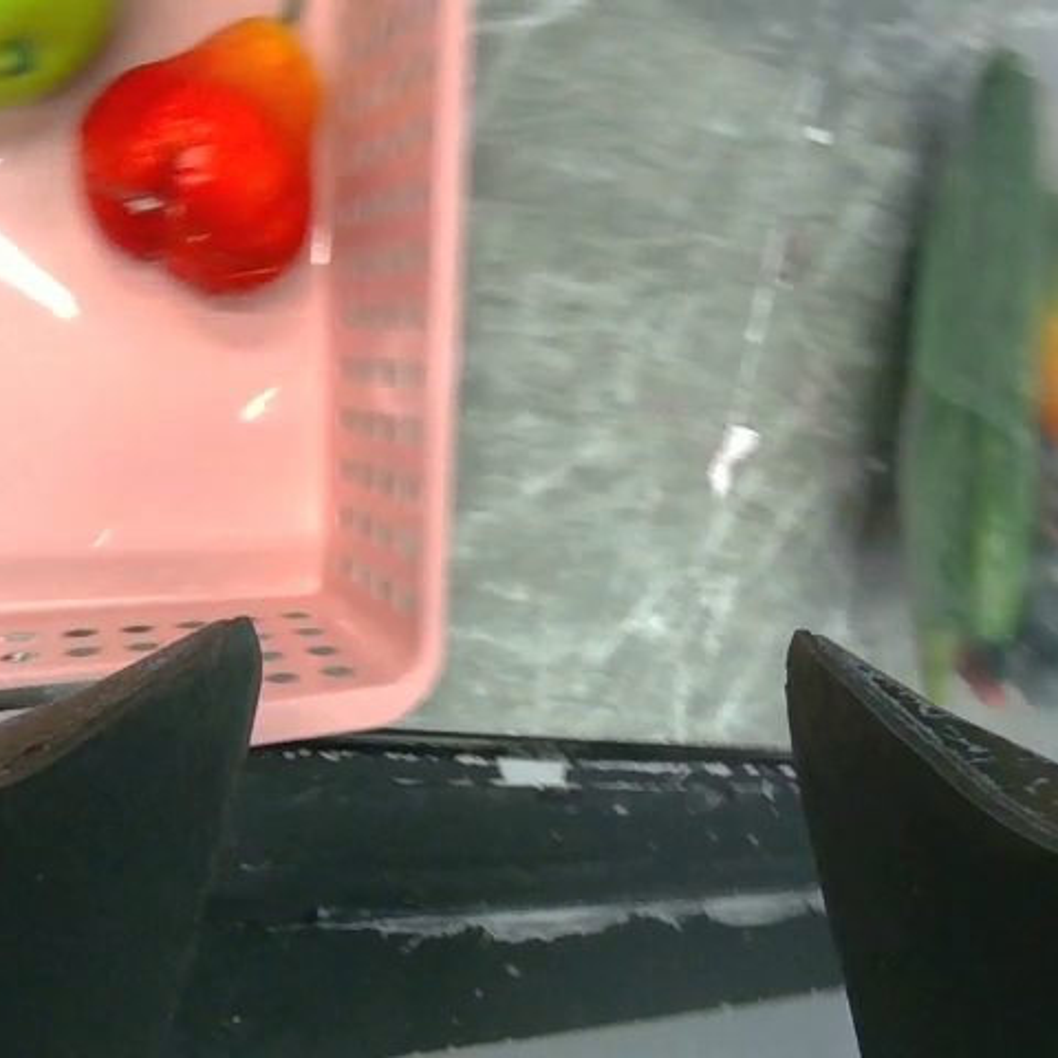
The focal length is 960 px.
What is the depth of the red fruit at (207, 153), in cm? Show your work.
Real size ~ 4.6 cm
Opposite edges: (155, 259), (238, 93)
Size in pixels = sqrt((238 - 155)**2 + (259 - 93)**2) = 186 px
Depth = focal length * real size / size in pixels = 960 * 4.6 / 186 = 23.7 cm
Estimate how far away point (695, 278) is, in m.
0.363
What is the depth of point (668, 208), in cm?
35.2
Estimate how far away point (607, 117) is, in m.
0.334
